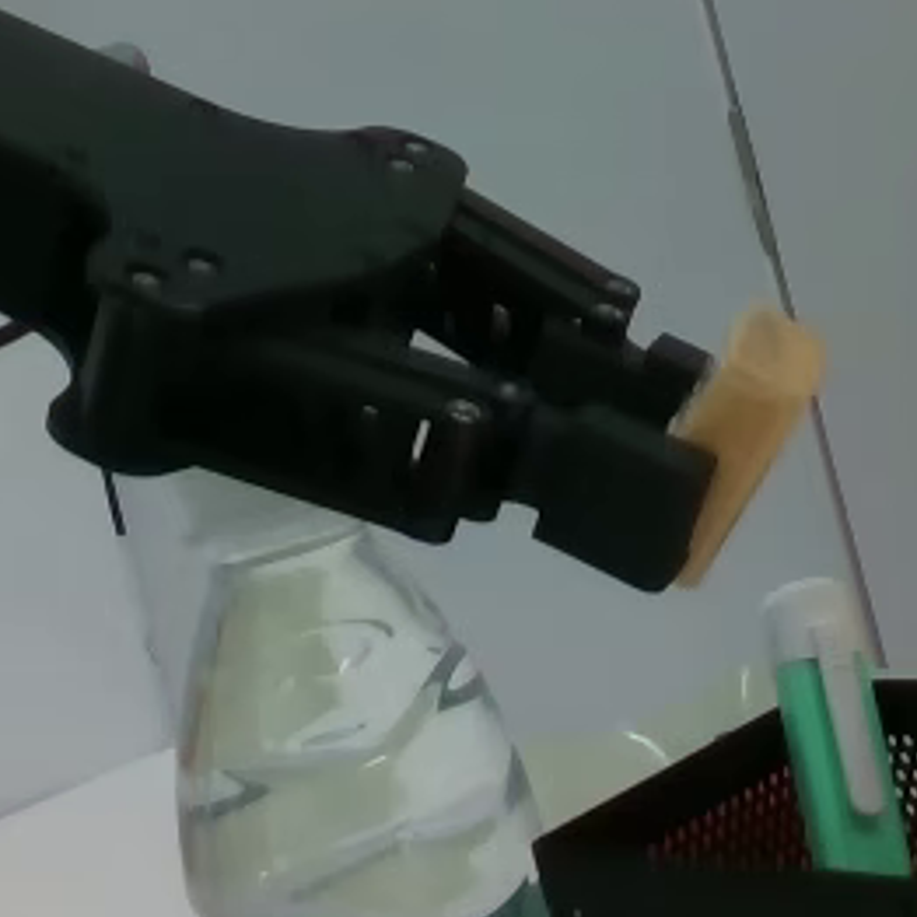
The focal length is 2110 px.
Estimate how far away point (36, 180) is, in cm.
25.5
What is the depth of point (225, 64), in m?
0.854
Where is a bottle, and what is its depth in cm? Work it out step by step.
Pixel: (358, 824)
Edge pixels: (183, 729), (502, 729)
Apparent size = 502 − 183 = 319 px
True size ≈ 5.3 cm
Distance from the camera = focal length × true size ÷ apparent size = 2110 × 5.3 ÷ 319 = 35.1 cm
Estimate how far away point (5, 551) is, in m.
0.928
